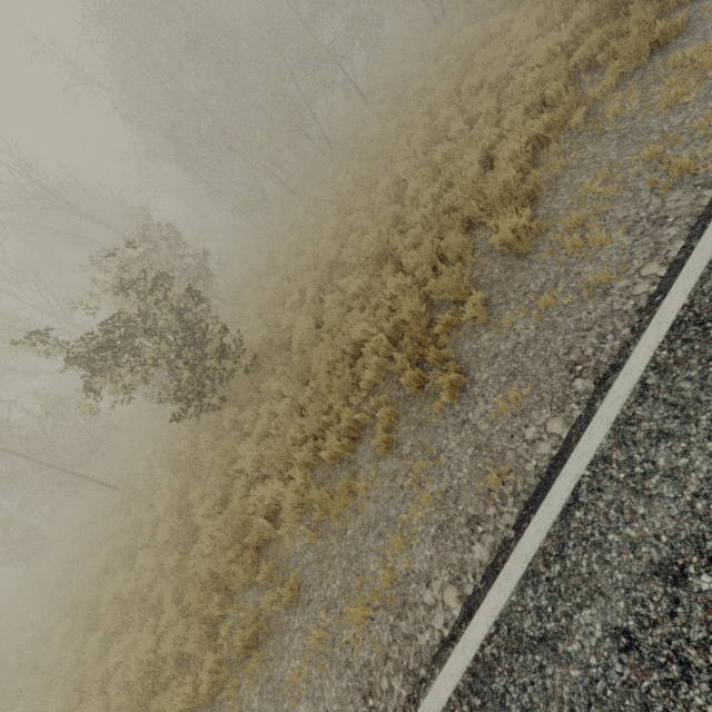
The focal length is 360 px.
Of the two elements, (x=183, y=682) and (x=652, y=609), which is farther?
(x=183, y=682)

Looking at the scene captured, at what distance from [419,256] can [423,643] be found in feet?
20.6

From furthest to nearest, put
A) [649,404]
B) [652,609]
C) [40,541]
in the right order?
[40,541] > [649,404] > [652,609]

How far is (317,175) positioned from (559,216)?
55.3ft

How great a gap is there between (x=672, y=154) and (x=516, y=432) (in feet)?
13.1

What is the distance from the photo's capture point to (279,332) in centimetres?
1128

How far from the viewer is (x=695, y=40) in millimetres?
5148

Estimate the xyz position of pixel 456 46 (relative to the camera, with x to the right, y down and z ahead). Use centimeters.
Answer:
(369, -1134, 1303)

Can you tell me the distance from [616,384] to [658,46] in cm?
608

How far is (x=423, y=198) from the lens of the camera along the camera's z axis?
8.08 m

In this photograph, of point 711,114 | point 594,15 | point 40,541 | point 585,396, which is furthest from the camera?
point 40,541

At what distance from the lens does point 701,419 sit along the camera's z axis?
273 centimetres

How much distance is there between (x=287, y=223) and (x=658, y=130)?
52.6 feet

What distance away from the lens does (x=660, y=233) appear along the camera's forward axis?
3965 millimetres

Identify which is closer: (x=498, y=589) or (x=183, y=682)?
(x=498, y=589)

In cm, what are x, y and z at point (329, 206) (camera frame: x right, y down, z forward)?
(-96, -551, 1312)

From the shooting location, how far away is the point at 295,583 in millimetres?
5035

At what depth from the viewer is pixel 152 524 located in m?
10.1

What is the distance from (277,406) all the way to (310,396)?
2.55ft

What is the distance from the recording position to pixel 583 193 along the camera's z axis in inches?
200

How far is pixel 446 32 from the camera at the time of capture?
49.3ft

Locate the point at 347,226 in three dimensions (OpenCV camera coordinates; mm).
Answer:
(-257, -3990, 10961)

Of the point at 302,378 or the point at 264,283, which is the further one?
the point at 264,283
